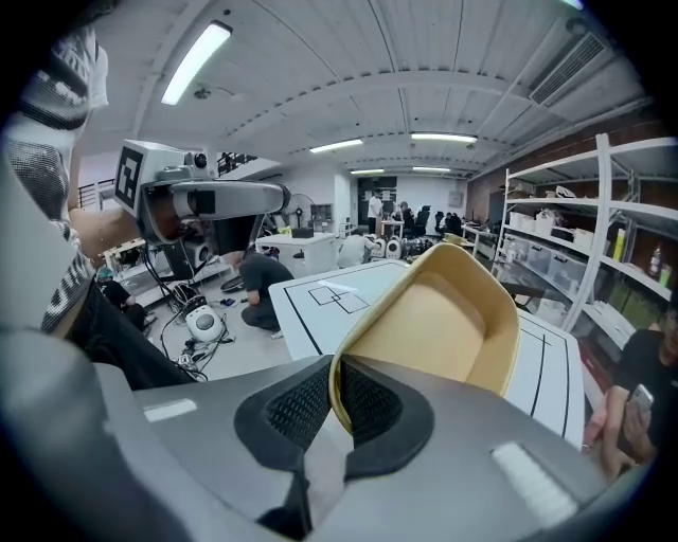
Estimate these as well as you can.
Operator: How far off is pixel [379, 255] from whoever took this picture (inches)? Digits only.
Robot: 141.2
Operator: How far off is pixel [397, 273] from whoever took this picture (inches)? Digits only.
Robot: 24.7
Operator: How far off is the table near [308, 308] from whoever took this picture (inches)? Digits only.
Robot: 16.6
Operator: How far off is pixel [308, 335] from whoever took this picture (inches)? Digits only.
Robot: 13.0
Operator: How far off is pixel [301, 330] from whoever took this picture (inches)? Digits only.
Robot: 13.5
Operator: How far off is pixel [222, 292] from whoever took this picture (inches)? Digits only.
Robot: 83.7
